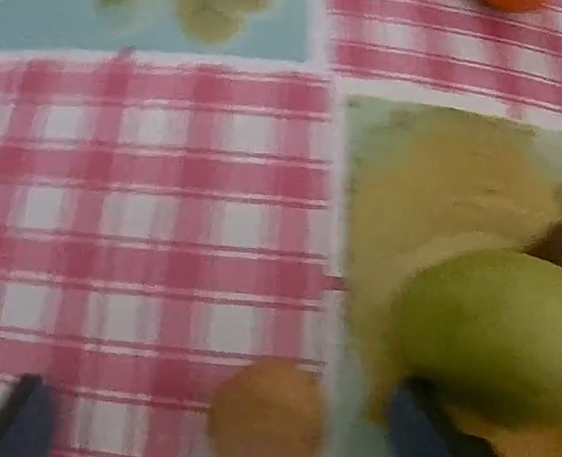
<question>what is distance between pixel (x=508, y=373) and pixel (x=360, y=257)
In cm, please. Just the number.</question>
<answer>5.0</answer>
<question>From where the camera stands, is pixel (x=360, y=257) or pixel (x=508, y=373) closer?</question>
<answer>pixel (x=508, y=373)</answer>
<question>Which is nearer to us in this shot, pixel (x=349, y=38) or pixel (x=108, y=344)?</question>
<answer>pixel (x=108, y=344)</answer>
